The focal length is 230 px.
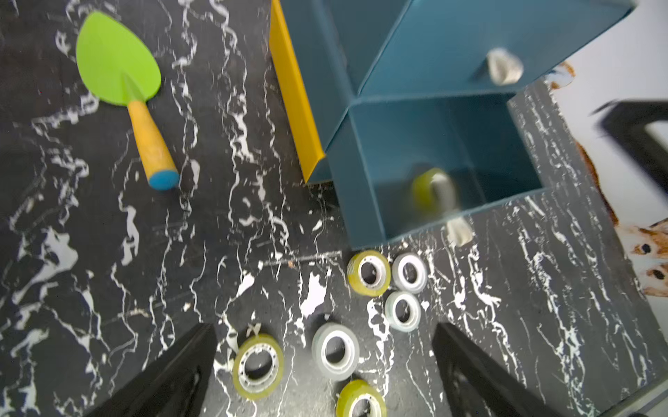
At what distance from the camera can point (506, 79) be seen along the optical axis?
0.495ft

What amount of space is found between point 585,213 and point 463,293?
1.174 feet

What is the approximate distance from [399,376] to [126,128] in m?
0.393

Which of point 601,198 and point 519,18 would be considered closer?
point 519,18

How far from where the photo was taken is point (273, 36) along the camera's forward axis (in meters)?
0.293

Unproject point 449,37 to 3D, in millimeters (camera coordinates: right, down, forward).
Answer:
(68, -86, 129)

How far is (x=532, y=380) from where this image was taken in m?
0.312

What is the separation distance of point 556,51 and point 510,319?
314 mm

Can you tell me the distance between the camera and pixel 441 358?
0.301 ft

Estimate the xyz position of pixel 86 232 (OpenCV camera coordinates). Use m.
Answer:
(-0.221, 0.025, 0.214)

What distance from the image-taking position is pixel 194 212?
0.246 m

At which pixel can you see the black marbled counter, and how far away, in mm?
[109, 288], 208 mm

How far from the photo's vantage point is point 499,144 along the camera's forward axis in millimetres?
247

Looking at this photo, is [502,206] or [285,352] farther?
[502,206]

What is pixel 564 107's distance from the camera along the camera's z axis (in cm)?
57.5

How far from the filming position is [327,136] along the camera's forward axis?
0.656 feet

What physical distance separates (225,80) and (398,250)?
0.305 m

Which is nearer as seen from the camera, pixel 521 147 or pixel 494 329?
pixel 521 147
